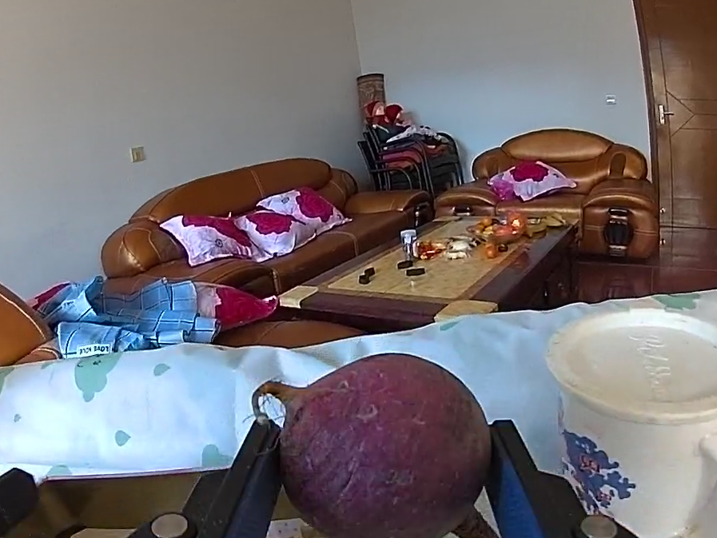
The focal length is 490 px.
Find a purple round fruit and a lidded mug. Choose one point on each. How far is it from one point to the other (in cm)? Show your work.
Purple round fruit: at (383, 458), depth ≈ 9.1 cm
Lidded mug: at (655, 434), depth ≈ 15.6 cm
Offset in the image plane ≈ 10.2 cm
Depth offset = 15.6 - 9.1 = 6.5 cm
Total distance = √(offset in the image plane² + depth offset²) = √(10.2² + 6.5²) = 12.1 cm
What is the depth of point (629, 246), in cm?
282.2
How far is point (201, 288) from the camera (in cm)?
159.2
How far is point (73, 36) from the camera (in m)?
2.129
